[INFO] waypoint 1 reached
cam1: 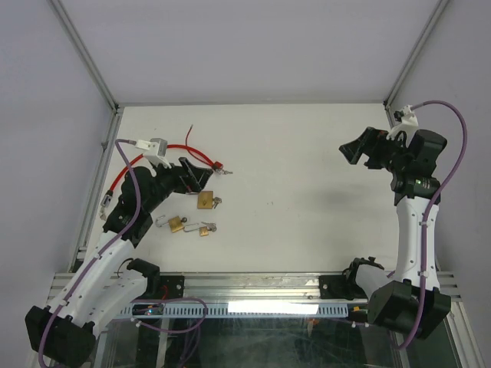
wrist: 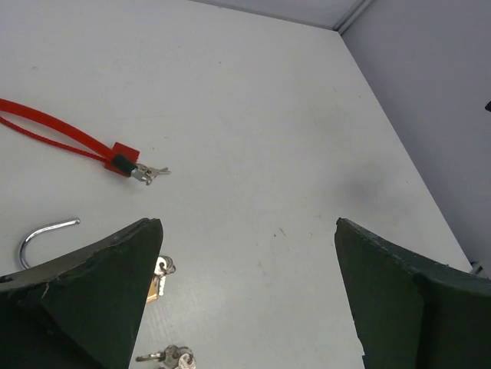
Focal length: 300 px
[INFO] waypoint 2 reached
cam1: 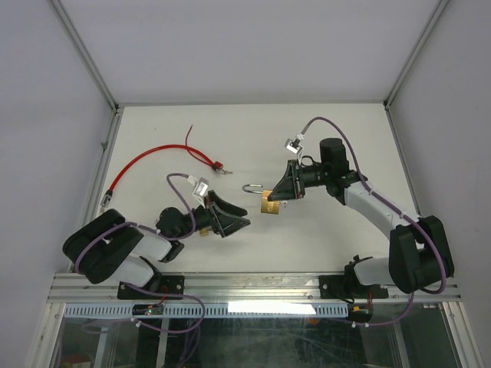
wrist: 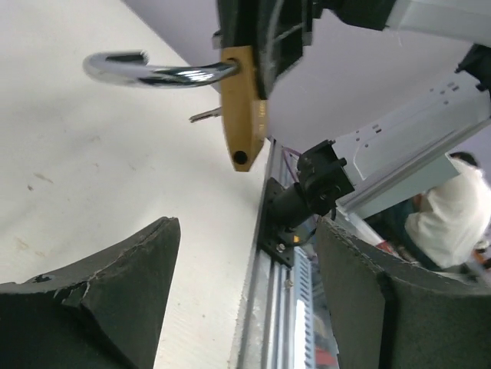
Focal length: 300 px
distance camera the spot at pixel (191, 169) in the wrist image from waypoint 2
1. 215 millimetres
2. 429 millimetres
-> 2
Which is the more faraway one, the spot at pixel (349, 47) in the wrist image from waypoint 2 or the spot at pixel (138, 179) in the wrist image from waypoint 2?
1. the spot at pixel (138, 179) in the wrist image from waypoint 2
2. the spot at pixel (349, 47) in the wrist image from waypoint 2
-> 2
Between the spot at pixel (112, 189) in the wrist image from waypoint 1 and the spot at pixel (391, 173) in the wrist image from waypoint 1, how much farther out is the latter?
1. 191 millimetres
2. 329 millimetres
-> 2
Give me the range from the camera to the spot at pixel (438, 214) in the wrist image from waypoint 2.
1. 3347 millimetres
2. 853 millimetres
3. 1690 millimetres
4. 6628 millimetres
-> 3
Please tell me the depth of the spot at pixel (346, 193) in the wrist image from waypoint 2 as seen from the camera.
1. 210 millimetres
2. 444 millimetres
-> 2
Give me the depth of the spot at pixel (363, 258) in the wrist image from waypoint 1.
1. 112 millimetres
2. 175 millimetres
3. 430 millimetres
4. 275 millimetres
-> 1
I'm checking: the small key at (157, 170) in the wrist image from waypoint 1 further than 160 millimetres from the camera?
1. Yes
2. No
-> 1
